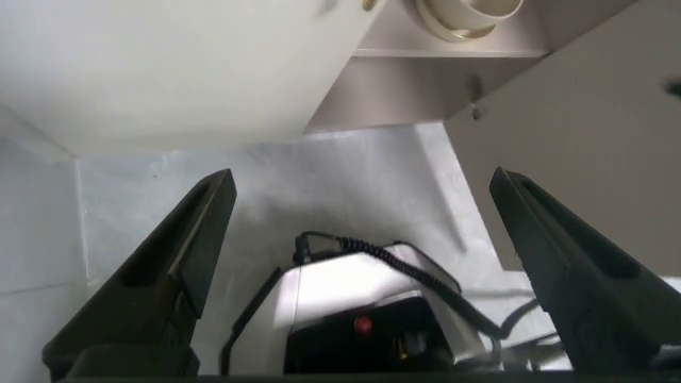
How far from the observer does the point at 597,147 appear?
0.570 metres

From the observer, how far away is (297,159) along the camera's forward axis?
85.7 cm

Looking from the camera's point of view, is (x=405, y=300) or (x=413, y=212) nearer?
(x=405, y=300)

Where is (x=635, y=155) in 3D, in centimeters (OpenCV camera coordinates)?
(45.4, -5.9, 52.5)

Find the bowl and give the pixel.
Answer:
(467, 13)

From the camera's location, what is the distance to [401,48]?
1.601 ft

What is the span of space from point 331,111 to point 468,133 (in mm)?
332

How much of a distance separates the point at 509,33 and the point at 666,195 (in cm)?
34.4

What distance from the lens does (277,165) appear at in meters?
0.835

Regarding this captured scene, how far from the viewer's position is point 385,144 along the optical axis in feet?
3.122

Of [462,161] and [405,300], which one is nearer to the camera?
[405,300]

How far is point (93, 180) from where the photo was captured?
2.291 feet

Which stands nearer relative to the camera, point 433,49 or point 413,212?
point 433,49

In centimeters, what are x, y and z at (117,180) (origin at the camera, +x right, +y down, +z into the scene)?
(-46.2, -2.9, 71.3)

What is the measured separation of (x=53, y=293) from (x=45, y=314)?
0.139ft

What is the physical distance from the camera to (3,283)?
418 millimetres

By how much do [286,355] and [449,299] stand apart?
12.46 inches

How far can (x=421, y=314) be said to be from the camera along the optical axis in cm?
63.5
